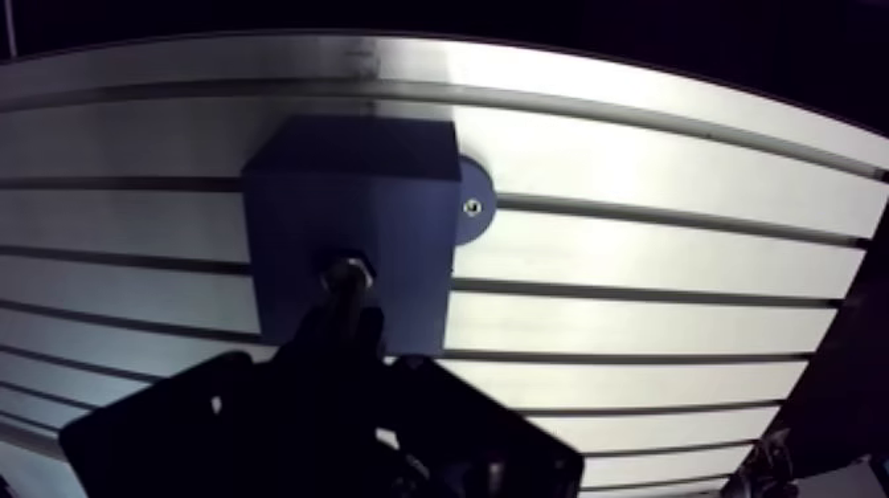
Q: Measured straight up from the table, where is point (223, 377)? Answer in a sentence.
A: Its height is 13.4 cm.
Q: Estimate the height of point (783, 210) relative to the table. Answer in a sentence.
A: Its height is 0.0 cm.
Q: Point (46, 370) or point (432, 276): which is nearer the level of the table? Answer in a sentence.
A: It's point (46, 370).
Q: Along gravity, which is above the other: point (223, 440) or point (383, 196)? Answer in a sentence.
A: It's point (223, 440).
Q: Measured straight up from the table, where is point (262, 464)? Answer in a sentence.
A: Its height is 16.7 cm.
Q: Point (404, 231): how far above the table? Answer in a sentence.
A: It's 7.0 cm up.
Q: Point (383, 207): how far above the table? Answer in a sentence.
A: Its height is 7.0 cm.
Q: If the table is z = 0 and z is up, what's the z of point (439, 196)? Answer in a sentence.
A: It's 7.0 cm up.
